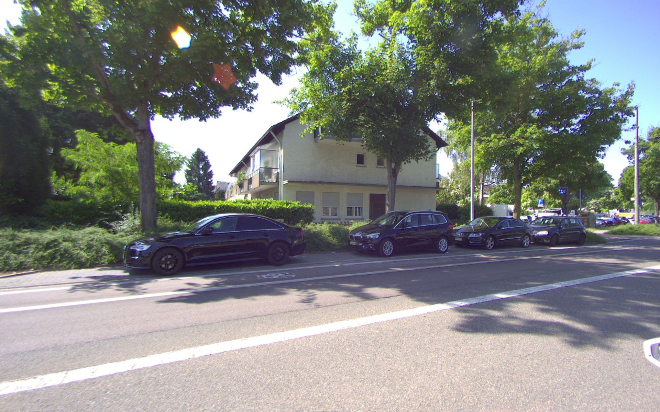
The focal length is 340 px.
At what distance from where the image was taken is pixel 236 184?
36.2 meters

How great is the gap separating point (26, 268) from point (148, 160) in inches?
167

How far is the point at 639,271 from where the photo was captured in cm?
825

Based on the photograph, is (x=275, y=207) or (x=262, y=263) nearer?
(x=262, y=263)

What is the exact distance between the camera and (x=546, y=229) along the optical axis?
1726 cm

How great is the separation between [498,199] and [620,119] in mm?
42677

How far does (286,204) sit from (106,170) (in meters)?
7.75

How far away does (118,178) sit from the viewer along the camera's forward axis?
44.5 ft

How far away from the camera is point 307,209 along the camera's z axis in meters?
17.5

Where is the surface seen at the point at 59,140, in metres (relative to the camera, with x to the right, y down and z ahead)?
(-18.64, -4.46, 23.14)

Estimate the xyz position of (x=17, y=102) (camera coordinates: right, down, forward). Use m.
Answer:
(-11.82, -3.82, 12.71)

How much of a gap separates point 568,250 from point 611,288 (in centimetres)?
816

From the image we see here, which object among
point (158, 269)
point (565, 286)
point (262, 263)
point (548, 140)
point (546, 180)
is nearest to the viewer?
point (565, 286)

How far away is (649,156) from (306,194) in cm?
3123

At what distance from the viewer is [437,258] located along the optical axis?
11.0m

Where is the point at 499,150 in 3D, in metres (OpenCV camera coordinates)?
(9.66, -3.23, 19.59)

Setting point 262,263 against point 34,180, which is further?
point 34,180

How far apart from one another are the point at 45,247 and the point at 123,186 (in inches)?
201

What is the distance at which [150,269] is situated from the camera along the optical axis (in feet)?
28.4

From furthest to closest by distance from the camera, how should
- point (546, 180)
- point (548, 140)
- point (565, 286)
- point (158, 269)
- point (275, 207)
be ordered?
point (546, 180) > point (548, 140) > point (275, 207) > point (158, 269) > point (565, 286)

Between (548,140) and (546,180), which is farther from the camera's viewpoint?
(546,180)

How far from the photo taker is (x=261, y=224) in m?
10.6

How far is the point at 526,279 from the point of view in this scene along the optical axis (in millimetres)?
7109
